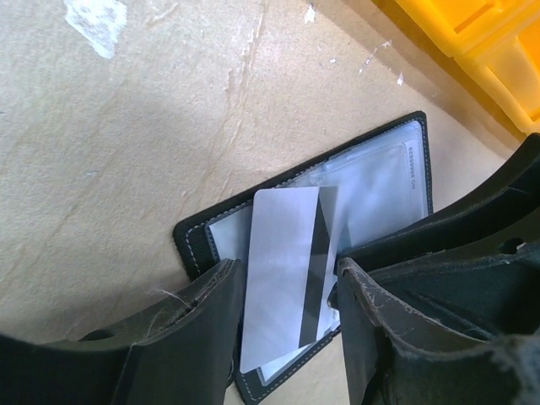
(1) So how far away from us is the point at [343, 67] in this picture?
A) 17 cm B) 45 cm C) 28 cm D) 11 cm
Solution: A
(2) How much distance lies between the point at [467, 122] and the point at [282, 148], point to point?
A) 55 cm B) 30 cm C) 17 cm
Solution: C
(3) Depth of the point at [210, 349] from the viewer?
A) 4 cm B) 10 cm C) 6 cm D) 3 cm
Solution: B
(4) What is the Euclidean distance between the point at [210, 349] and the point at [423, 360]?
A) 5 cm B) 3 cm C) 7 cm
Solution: C
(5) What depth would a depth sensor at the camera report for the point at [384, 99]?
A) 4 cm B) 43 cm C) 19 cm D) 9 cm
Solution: C
